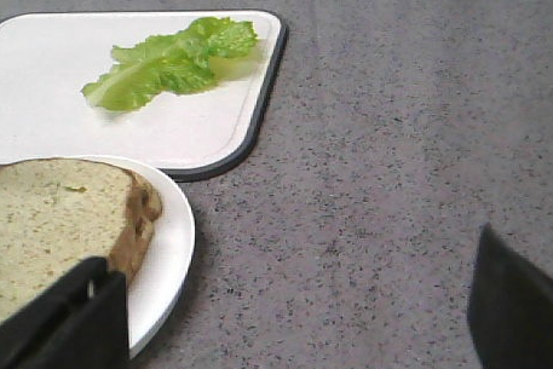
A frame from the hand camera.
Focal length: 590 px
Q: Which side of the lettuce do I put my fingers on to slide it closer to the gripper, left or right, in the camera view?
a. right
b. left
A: b.
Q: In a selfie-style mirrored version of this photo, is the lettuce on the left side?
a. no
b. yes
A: a.
